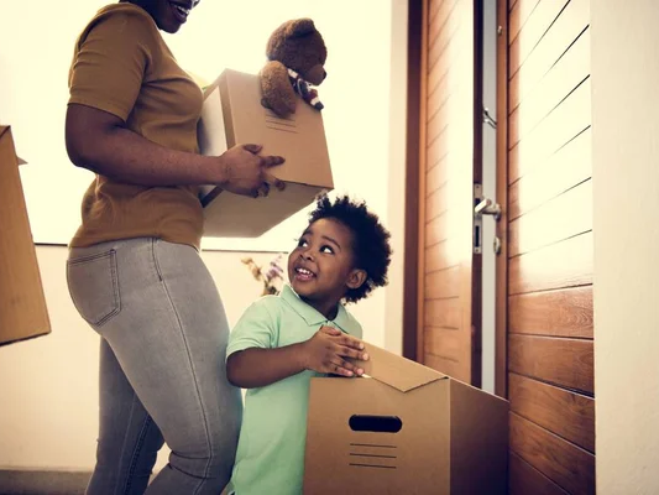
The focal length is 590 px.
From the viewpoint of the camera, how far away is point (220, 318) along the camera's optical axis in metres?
1.02

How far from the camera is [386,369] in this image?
3.30 feet

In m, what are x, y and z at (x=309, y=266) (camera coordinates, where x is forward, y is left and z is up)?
(1.35, 0.05, -0.04)

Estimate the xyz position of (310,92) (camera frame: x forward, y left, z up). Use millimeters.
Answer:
(1224, 39, 324)

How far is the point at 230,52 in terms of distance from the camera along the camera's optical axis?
2.65 meters

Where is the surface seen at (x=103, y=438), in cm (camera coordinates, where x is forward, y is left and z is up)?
(113, 44, -37)

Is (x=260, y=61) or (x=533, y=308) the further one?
(x=260, y=61)

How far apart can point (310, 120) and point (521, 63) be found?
0.65 meters

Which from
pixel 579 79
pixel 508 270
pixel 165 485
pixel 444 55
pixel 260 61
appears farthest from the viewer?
pixel 260 61

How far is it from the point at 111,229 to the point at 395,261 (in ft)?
5.58

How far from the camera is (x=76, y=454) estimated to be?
241cm

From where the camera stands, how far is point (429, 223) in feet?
7.71

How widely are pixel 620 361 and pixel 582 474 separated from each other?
292 millimetres

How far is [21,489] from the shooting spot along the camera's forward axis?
2.37 m

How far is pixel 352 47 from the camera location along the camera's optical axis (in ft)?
8.94

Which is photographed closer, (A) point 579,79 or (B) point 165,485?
(B) point 165,485

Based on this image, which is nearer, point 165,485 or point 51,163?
point 165,485

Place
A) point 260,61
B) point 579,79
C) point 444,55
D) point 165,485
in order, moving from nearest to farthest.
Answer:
point 165,485 → point 579,79 → point 444,55 → point 260,61

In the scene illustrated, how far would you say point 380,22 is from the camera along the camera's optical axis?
270 cm

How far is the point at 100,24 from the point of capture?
934 millimetres

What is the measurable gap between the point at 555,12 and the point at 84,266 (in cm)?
110

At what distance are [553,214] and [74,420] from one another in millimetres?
2080

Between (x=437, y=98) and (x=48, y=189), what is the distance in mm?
1669
